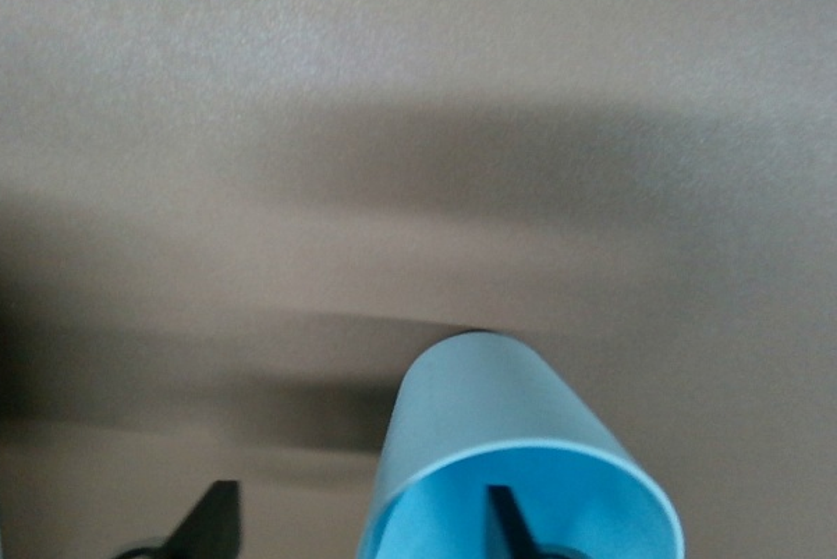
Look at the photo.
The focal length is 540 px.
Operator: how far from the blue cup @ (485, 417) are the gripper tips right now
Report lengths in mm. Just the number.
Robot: 64
